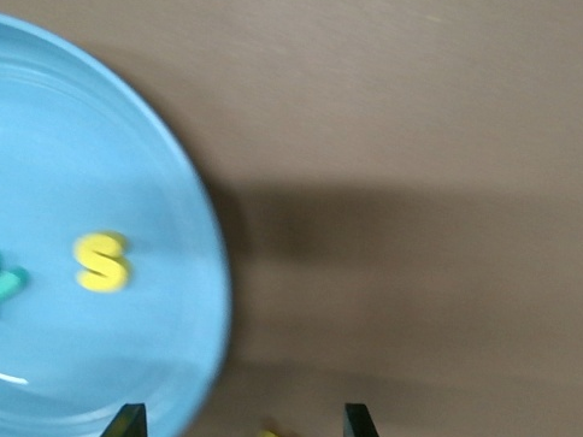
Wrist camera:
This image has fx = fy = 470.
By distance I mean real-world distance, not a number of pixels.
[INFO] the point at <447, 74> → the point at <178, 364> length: 0.16 metres
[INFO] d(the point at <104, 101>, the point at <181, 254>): 0.06 metres
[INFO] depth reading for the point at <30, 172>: 0.19 metres
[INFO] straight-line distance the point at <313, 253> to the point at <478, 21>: 0.10 metres
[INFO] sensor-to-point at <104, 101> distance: 0.17 metres
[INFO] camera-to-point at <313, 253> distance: 0.19 metres
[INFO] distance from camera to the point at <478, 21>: 0.17 metres
